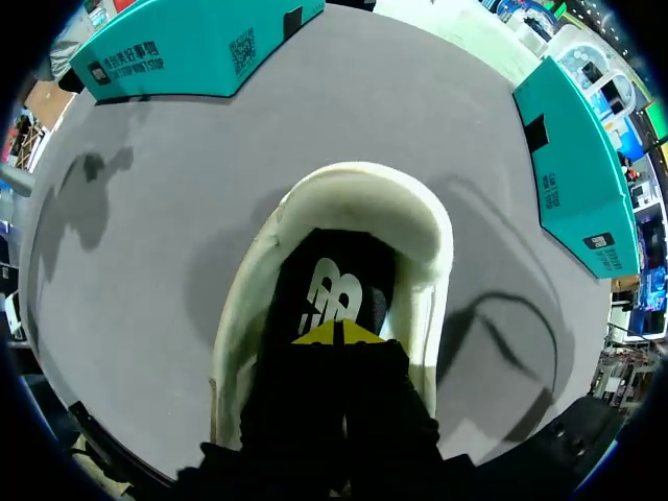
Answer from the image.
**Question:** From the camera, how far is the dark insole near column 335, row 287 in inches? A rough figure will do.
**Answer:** It's about 4 inches away.

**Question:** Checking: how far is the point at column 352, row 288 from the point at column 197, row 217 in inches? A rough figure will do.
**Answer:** They're about 5 inches apart.

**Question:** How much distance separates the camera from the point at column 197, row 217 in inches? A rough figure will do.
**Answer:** 6 inches from the camera.

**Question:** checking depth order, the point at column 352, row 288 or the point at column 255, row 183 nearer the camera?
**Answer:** The point at column 352, row 288 is closer.

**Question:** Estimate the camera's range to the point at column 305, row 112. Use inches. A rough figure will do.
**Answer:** Maybe 7 inches.

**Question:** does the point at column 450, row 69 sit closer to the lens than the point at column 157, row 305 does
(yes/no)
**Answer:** no

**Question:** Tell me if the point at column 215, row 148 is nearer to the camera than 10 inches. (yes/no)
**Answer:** yes

